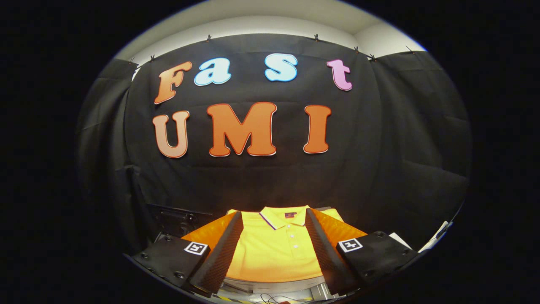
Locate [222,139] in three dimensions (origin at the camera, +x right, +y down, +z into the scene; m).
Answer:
(-0.282, -0.117, 0.726)

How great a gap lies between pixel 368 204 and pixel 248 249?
1.068 m

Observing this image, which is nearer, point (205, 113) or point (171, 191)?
point (205, 113)

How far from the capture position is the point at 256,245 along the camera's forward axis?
0.296 m

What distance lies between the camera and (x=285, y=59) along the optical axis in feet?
2.160

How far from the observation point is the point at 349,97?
74.7 centimetres

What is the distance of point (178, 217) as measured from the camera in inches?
15.94

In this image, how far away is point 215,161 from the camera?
0.758 meters

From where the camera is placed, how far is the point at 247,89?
68.2 cm

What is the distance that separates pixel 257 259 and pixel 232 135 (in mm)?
670

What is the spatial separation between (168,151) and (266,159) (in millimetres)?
649

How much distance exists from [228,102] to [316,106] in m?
0.509

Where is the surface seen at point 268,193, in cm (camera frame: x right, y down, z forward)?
(-3.4, 25.7, 84.3)

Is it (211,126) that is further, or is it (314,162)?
(314,162)

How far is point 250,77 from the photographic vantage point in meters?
0.669

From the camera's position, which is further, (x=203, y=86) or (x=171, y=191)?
(x=171, y=191)

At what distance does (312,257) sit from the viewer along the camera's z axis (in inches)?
9.69
